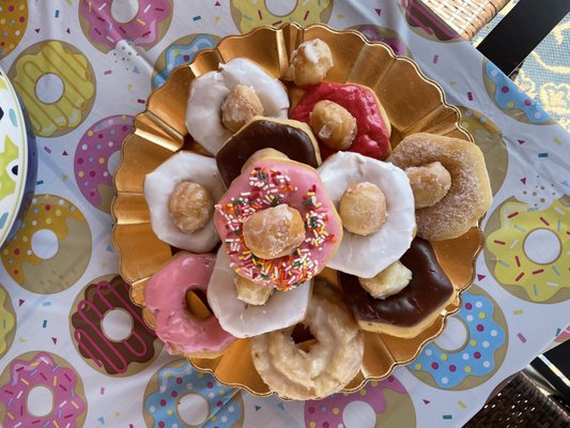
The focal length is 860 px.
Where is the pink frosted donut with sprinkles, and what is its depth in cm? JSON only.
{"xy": [271, 195], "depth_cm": 66.1}
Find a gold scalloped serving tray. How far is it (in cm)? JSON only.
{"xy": [173, 136], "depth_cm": 78.9}
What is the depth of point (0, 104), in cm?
75.8
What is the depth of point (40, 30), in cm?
86.8
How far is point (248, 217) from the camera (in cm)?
65.9
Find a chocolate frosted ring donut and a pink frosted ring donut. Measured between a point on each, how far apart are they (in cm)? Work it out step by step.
Chocolate frosted ring donut: at (404, 302), depth ≈ 71.0 cm
Pink frosted ring donut: at (176, 307), depth ≈ 74.2 cm
Gap across the image ≈ 19.3 cm
Depth gap = 74.2 − 71.0 = 3.2 cm
Straight-line distance = √(gap across the image² + depth gap²) = √(19.3² + 3.2²) = 19.6 cm
